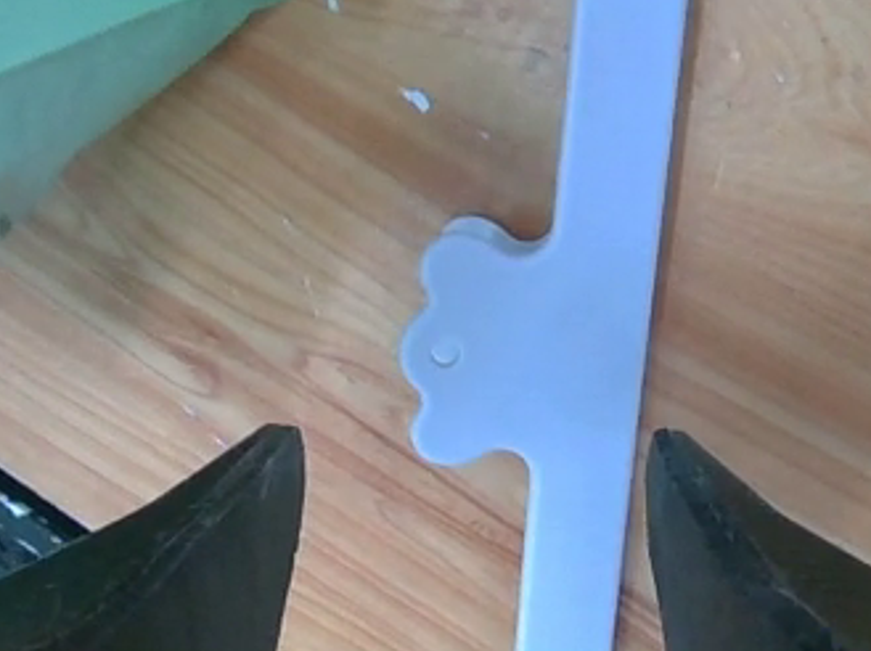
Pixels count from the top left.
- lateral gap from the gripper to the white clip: right: 9 mm
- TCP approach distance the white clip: 42 mm
